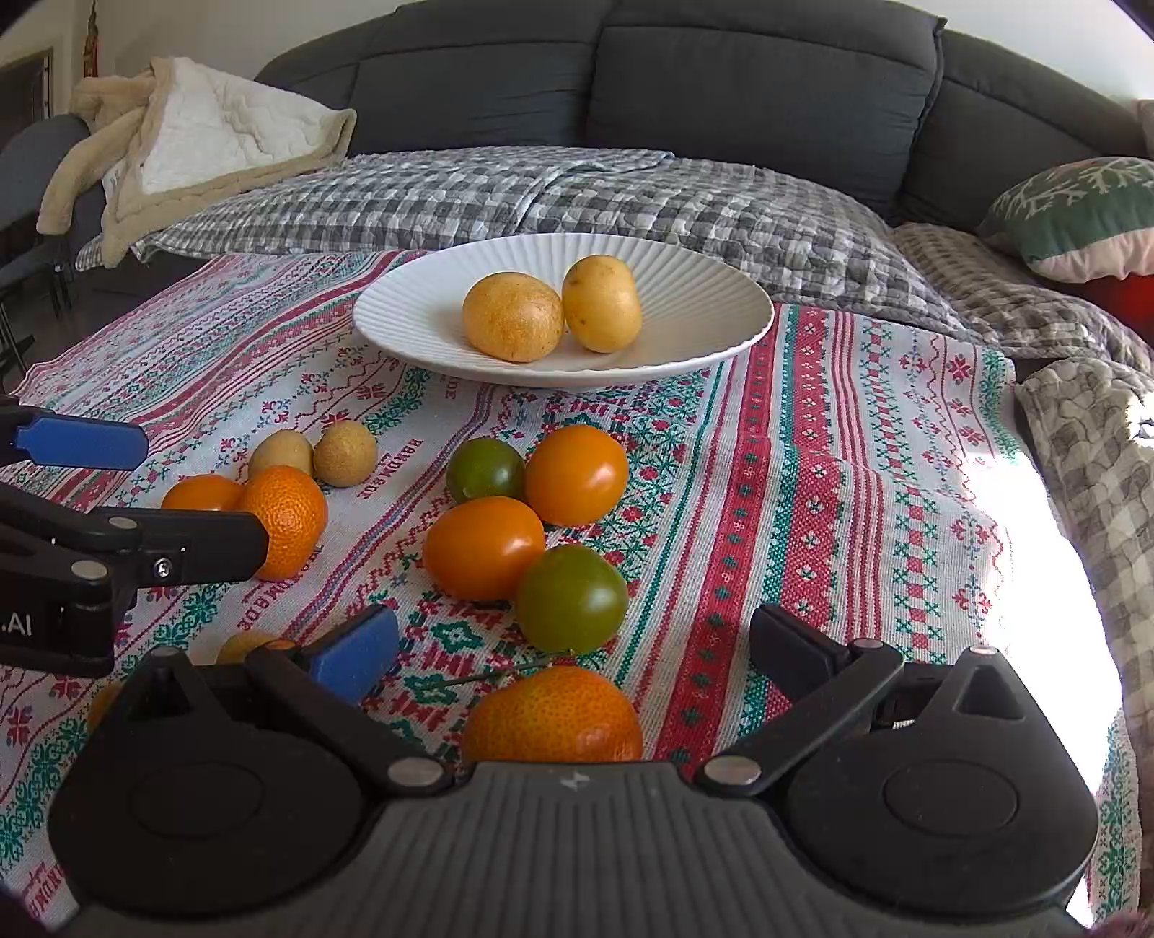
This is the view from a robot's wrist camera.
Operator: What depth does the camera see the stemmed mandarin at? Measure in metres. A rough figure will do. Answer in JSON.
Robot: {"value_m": 0.10}
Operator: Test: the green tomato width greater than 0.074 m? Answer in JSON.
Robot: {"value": false}
